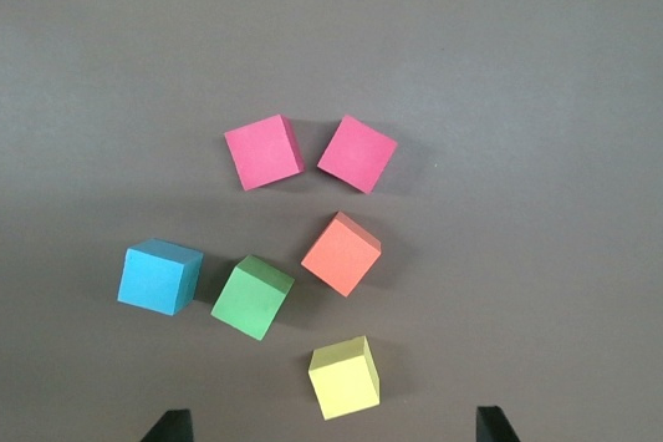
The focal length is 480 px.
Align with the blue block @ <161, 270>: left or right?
Left.

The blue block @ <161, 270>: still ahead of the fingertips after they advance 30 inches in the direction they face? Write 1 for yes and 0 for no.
0

